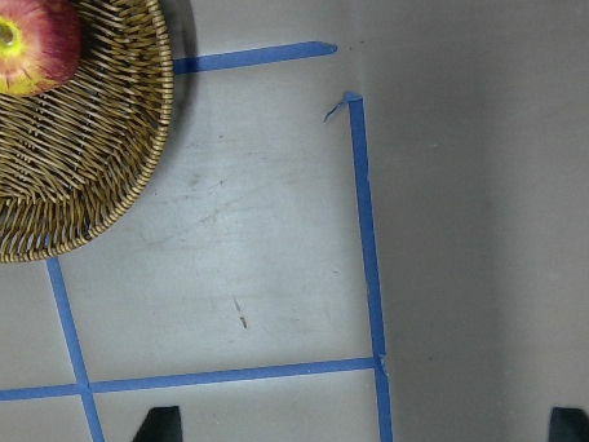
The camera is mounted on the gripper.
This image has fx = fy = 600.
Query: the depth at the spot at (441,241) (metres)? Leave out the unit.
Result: 0.436
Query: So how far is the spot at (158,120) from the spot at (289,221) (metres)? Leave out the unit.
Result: 0.116
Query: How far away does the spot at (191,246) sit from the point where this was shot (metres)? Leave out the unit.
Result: 0.448
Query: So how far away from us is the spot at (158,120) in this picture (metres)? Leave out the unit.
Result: 0.393
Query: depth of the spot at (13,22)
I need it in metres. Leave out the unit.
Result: 0.349
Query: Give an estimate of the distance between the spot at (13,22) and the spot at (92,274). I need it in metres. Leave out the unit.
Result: 0.189
